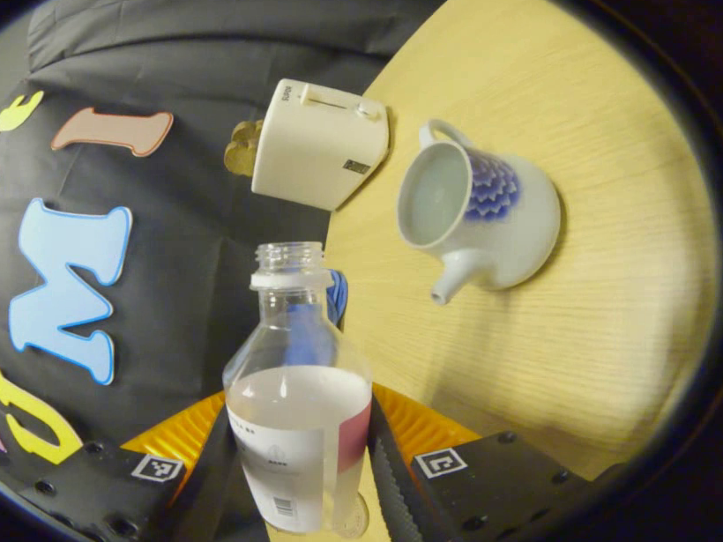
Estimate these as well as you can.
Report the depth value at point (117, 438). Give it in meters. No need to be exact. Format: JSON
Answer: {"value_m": 0.32}
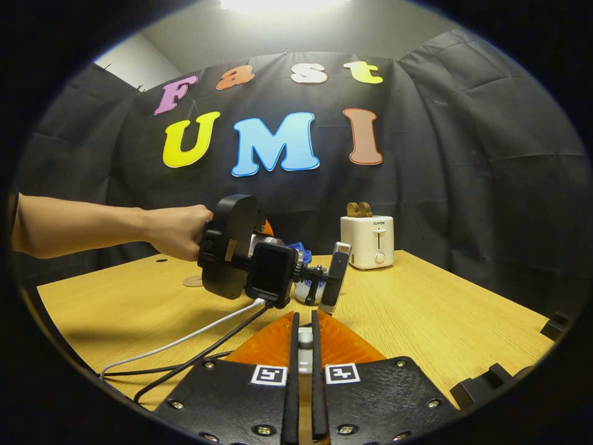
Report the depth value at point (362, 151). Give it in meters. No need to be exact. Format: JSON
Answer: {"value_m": 0.74}
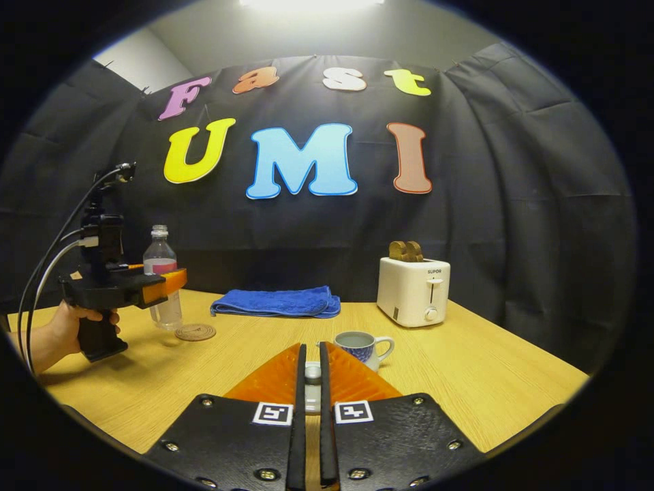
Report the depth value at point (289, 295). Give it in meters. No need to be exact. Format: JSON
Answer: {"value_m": 0.63}
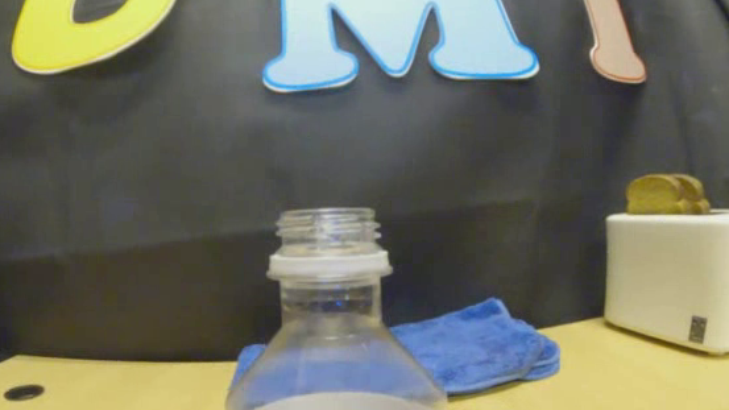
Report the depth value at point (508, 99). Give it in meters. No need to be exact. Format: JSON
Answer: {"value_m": 0.55}
